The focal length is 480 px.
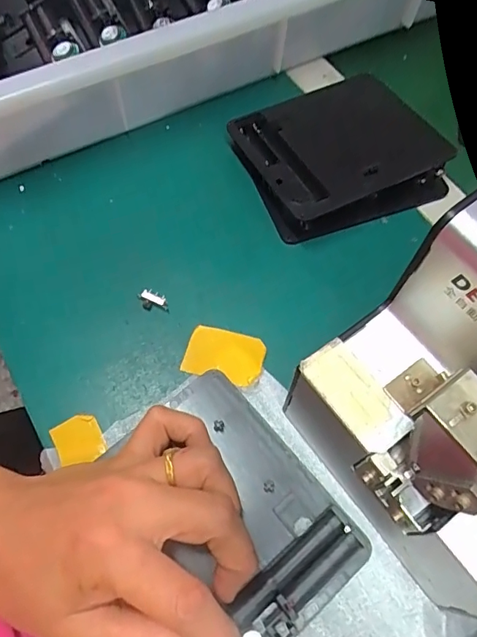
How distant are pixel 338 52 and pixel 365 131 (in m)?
0.114

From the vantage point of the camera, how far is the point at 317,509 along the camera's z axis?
26.4 centimetres

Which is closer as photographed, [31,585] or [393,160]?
[31,585]

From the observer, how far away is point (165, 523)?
0.210 m

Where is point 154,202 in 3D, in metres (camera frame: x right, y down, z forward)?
(-0.062, -0.086, 0.358)

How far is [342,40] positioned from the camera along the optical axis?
40.4cm

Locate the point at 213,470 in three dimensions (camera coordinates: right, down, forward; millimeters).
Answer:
(-12, 71, 227)

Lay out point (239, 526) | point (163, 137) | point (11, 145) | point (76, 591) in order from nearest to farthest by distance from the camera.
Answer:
point (76, 591)
point (239, 526)
point (11, 145)
point (163, 137)

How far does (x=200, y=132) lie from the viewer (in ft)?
1.199

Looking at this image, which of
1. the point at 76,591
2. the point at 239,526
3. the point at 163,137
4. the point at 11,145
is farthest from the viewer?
the point at 163,137

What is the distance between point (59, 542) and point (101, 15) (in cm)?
33.0

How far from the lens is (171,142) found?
371 millimetres

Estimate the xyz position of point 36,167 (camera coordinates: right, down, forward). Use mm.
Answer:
(-150, -112, 360)

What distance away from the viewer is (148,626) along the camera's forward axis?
0.683 ft

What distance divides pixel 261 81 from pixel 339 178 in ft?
0.411

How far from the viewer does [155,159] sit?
363 millimetres

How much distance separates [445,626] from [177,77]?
1.192 feet

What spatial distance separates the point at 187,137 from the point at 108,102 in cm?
6.3

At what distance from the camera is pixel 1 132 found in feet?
1.003

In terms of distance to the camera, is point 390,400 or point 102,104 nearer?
point 390,400

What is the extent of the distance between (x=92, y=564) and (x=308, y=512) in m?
0.120

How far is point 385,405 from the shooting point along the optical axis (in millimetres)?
209

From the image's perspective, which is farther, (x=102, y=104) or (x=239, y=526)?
(x=102, y=104)
